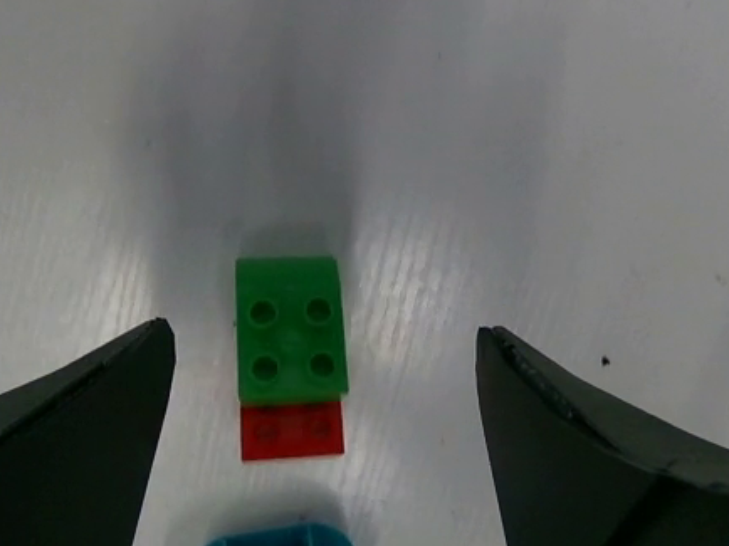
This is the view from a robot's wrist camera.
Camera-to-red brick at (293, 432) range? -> 0.197 metres
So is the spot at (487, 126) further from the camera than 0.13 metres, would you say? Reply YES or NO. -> YES
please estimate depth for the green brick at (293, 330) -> 0.189 metres
